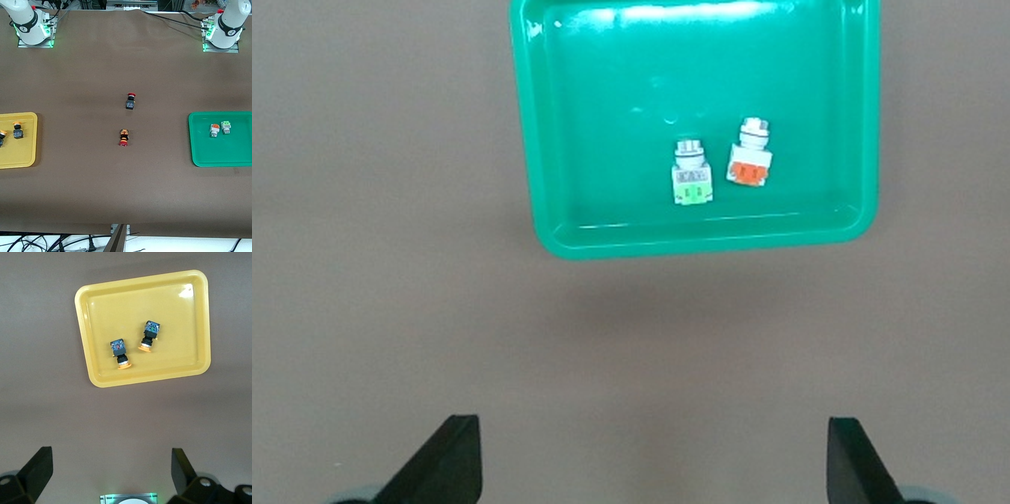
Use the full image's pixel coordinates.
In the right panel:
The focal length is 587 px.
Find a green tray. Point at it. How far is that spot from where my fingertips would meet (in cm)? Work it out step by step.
Where the fingertips would meet: pixel (655, 430), depth ≈ 16.4 cm
Green tray: pixel (598, 69), depth ≈ 55.6 cm
Forward = object depth - fingertip depth = 55.6 - 16.4 = 39.2 cm
Right of the fingertips ≈ -7.9 cm
Down from the fingertips ≈ -19.5 cm
Total distance = √(forward² + right² + down²) = √(39.2² + (-7.9)² + (-19.5)²) = 44.5 cm
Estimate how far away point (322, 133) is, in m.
0.556
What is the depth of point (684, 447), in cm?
65.4
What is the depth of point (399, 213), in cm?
57.8
